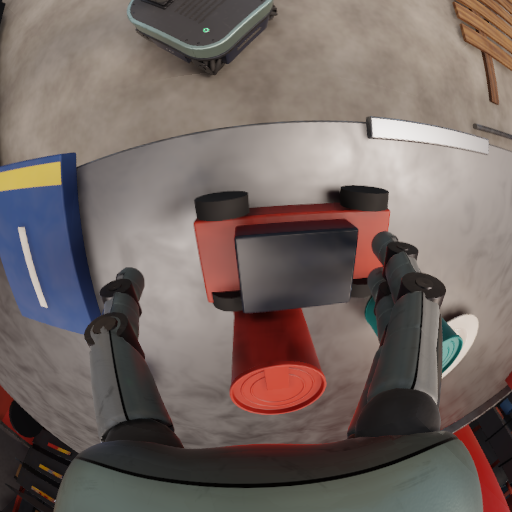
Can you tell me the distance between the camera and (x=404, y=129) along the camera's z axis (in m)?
0.140

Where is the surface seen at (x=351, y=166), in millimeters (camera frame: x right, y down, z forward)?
(73, -68, 161)

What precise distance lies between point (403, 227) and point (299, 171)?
0.110 meters

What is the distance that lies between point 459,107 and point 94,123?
191.8 centimetres

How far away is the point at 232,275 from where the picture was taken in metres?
0.166

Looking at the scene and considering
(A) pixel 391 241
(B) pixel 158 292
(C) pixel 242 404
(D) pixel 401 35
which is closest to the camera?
(A) pixel 391 241

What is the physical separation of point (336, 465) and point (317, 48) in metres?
1.186

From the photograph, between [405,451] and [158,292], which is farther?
[158,292]

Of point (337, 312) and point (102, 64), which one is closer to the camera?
point (337, 312)

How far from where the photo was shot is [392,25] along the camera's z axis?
24.51 inches

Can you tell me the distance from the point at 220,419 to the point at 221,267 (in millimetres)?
287

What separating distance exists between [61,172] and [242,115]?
891 mm

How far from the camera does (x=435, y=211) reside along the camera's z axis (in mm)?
178

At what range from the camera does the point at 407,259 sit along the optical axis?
0.276 feet

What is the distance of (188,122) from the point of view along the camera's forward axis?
2.787 ft

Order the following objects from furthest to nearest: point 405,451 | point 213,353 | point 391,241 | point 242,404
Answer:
point 213,353 → point 242,404 → point 391,241 → point 405,451

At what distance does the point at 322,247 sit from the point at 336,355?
17.3 cm

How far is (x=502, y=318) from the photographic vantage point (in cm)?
27.0

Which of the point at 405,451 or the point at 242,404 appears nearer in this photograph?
the point at 405,451

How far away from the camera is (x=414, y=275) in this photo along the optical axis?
0.238 ft

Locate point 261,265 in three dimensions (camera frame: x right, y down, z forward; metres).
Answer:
(0.003, 0.006, 0.139)

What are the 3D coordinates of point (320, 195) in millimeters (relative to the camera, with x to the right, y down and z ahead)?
(49, -46, 170)

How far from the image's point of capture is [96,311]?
0.654 ft
